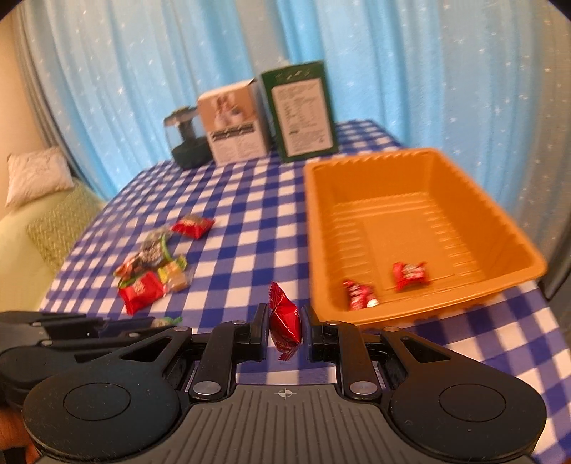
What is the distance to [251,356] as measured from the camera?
87 millimetres

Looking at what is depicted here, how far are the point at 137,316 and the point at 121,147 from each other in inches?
45.02

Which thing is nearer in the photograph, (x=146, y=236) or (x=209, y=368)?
(x=209, y=368)

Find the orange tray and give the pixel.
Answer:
(314, 250)

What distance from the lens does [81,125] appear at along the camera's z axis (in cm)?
101.2

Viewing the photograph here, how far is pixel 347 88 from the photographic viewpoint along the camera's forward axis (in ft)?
2.203

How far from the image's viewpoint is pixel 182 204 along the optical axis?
51.4cm

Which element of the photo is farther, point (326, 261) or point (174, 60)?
point (174, 60)

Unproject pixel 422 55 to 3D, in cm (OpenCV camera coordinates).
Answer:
(39.8, -55.6, 54.9)

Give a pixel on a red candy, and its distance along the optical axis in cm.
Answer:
(283, 321), 13.3 cm

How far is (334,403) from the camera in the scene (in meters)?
0.052

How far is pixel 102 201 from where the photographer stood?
129.1 centimetres

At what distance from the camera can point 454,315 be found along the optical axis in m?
0.216

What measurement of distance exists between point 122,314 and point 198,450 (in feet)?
1.173

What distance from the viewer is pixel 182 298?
320 millimetres

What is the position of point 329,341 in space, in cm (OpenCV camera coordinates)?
(1.6, 3.4, 9.2)

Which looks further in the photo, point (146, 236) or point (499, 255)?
point (146, 236)

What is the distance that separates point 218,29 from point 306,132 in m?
0.597

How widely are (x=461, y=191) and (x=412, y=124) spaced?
22.93 inches
